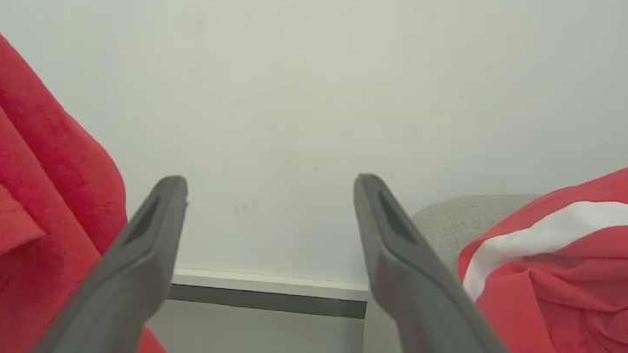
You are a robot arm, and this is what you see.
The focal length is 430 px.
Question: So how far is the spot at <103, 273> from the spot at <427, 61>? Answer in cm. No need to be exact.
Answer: ~50 cm.

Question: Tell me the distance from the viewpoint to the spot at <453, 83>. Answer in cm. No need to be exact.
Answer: ~53 cm.

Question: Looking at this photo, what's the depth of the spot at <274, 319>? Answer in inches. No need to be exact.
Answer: ~28 in.

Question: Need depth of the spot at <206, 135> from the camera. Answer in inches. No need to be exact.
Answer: ~23 in.

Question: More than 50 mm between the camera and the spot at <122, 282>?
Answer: Yes.

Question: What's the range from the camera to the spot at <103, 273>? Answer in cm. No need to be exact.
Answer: ~8 cm.

